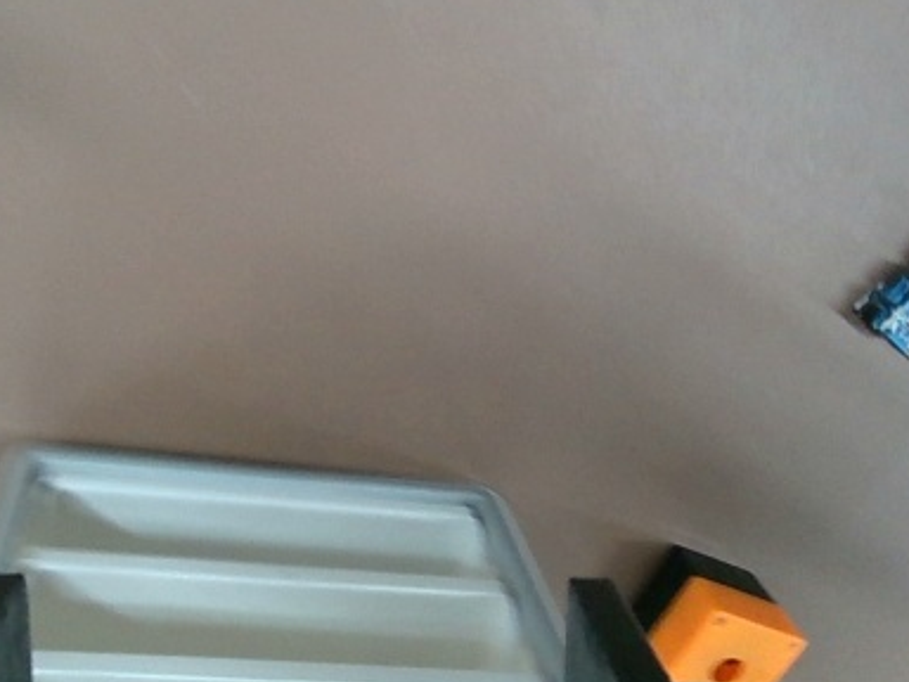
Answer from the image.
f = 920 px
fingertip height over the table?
~34.1 cm
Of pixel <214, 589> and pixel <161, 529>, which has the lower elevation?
Pixel <161, 529>
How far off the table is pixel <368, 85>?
~0.0 cm
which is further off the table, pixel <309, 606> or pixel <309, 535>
Pixel <309, 606>
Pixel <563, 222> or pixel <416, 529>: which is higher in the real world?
Pixel <416, 529>
